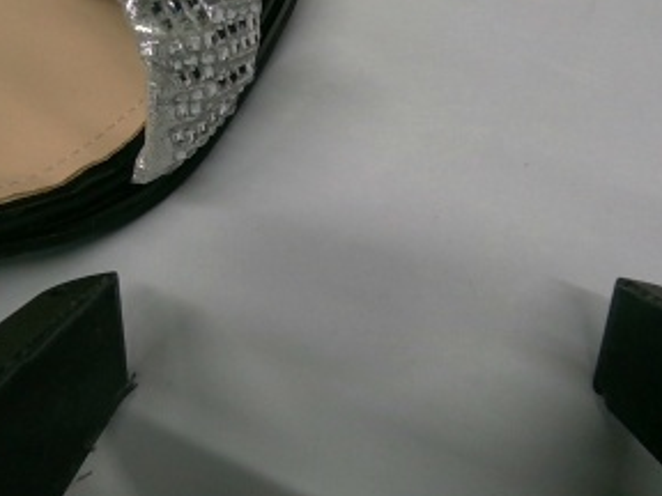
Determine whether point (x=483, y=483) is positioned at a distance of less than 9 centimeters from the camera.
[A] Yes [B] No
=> B
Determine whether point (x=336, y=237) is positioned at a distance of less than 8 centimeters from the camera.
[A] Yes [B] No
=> B
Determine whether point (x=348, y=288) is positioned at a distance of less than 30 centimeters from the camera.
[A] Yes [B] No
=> A
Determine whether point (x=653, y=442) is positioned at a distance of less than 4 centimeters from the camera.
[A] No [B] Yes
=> A
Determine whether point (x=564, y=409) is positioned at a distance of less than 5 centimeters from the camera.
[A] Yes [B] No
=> B
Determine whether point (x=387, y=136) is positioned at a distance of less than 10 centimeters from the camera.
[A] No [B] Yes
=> A
